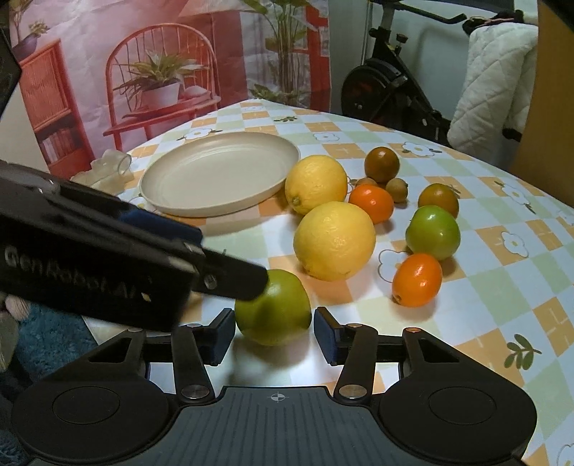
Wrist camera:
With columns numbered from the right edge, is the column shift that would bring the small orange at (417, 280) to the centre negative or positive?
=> positive
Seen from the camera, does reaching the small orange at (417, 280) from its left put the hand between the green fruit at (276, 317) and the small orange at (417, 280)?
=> yes
